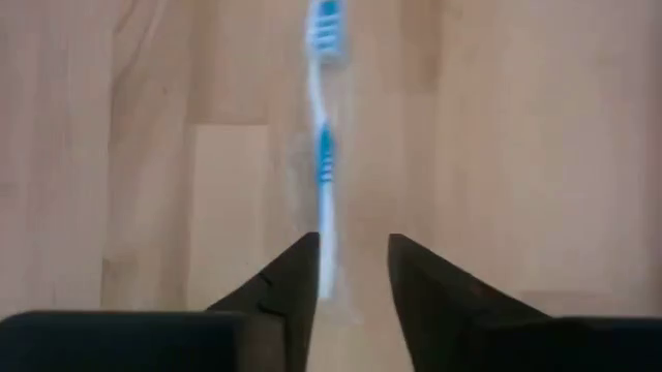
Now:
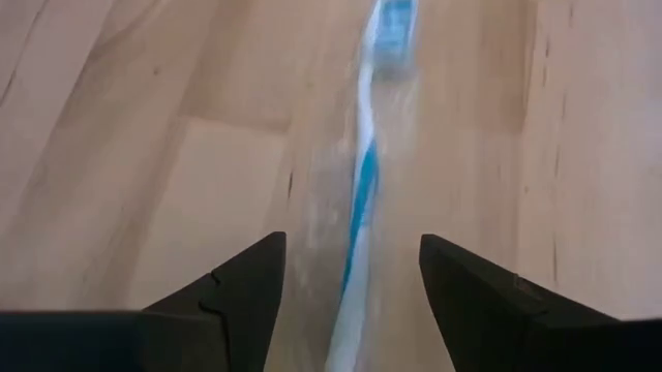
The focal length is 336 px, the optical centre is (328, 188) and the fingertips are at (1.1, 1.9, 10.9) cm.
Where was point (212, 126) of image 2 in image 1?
[213, 129]
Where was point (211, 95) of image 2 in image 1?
[206, 105]
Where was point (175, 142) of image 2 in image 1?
[191, 145]
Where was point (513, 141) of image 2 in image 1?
[431, 98]
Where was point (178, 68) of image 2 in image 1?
[178, 87]
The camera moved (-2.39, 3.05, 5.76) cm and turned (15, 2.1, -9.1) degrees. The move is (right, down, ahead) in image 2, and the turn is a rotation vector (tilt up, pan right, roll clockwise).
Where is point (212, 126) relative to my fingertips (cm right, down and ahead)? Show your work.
In image 1: (213, 129)
Lens distortion: small
With the camera's turn undone = (213, 129) rotated by (-15, -2.1, 9.1) degrees = (205, 199)
Shift in y = 199 - 126 = 73 px
Pixels from centre = 199 - 188 = 11 px
Depth = (focal length × move down - pixels from centre × move ahead) / shift = (336 × 3.05 - 11 × 5.76) / 73 = (1024.8 - 63.36) / 73 = 961.44 / 73 = 13.2 cm
Right of the camera = (x - centre x) × depth / focal length = (212 - 328) × 13.2 / 336 = -4.6 cm
Down from the camera = (y - centre y) × depth / focal length = (126 - 188) × 13.2 / 336 = -2.4 cm
From the fingertips = (right, down, depth) - fingertips = (-4.6, -2.4, 13.2) - (1.1, 1.9, 10.9) = (-5.7, -4.3, 2.3) cm
Would closing now pinch that exact spot? no
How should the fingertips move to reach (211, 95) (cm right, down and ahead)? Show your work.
In image 1: (206, 105)
Lens distortion: small
With the camera's turn undone = (206, 105) rotated by (-15, -2.1, 9.1) degrees = (204, 175)
Shift in y = 175 - 95 = 80 px
Pixels from centre = 175 - 188 = -13 px
Depth = (focal length × move down - pixels from centre × move ahead) / shift = (336 × 3.05 - (-13) × 5.76) / 80 = (1024.8 - (-74.88)) / 80 = 1099.68 / 80 = 13.7 cm
Right of the camera = (x - centre x) × depth / focal length = (211 - 328) × 13.7 / 336 = -4.8 cm
Down from the camera = (y - centre y) × depth / focal length = (95 - 188) × 13.7 / 336 = -3.8 cm
From the fingertips = (right, down, depth) - fingertips = (-4.8, -3.8, 13.7) - (1.1, 1.9, 10.9) = (-5.9, -5.7, 2.8) cm
Would closing now pinch that exact spot? no
